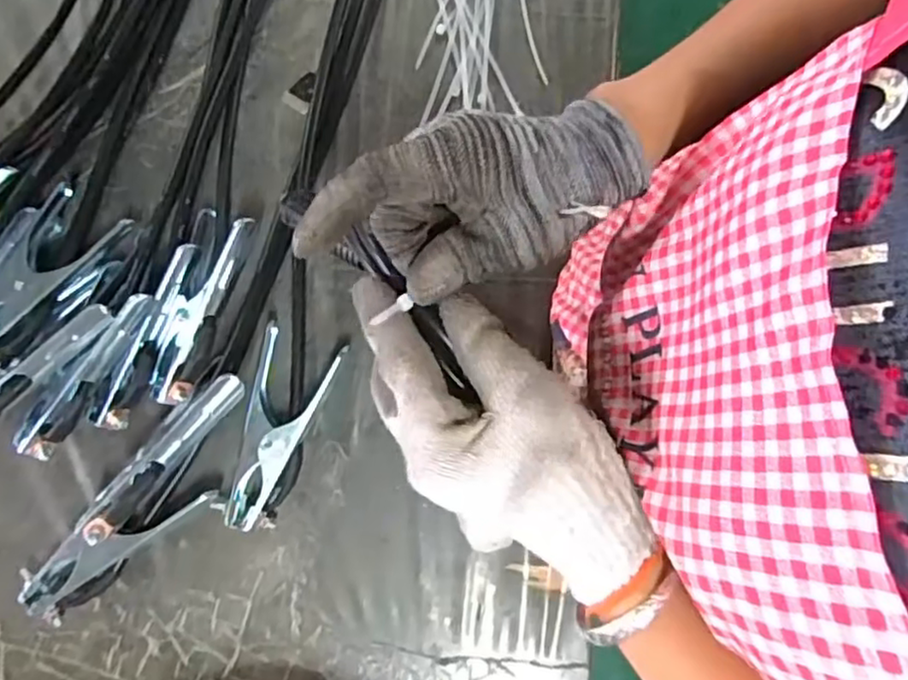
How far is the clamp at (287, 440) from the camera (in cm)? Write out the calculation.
Edges: (279, 335), (224, 519)
Physical size: about 13.3 cm
Size in the image = sqrt((279 - 224)^2 + (519 - 335)^2) = 192 px
Focal length: about 670 px
Distance = focal length * physical size / size in the image = 670 * 13.3 / 192 = 46.4 cm
